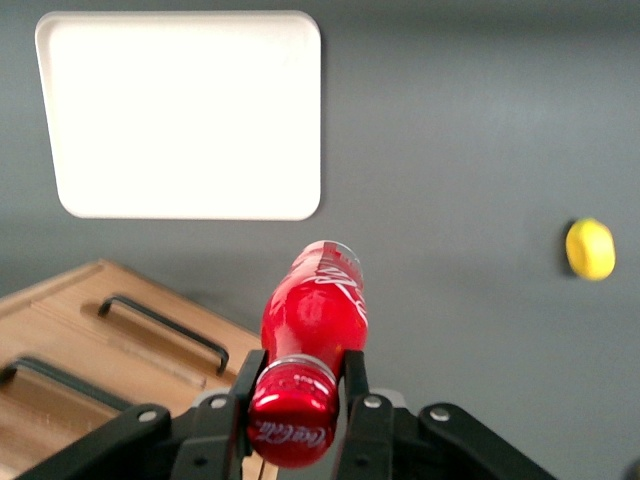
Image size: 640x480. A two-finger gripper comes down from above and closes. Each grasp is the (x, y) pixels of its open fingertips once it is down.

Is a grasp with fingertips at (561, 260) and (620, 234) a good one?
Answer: Yes

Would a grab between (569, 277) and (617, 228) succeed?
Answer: Yes

